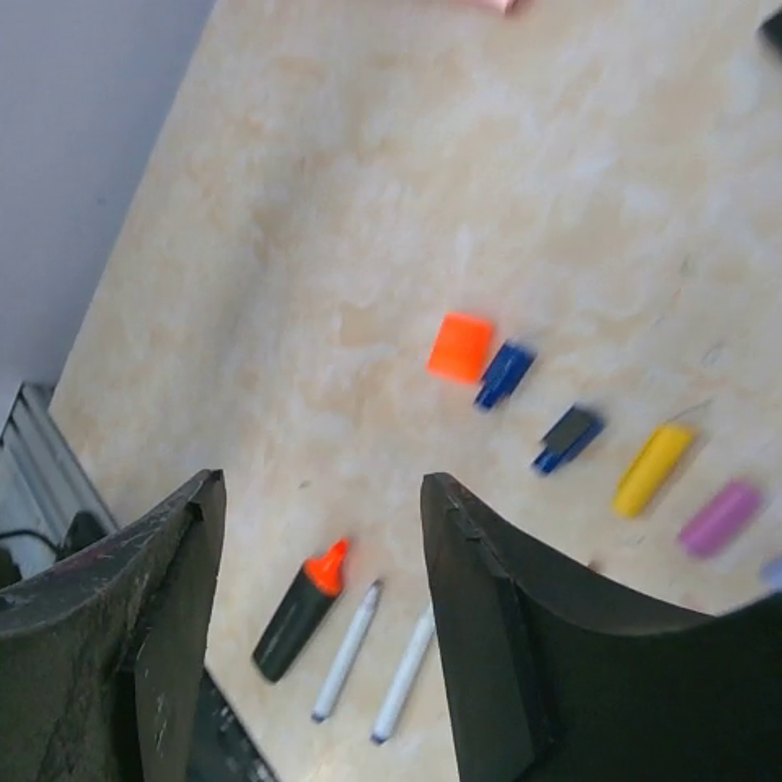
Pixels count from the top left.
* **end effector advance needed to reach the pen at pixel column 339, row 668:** 2.6 cm.
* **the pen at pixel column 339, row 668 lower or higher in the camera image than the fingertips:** Lower.
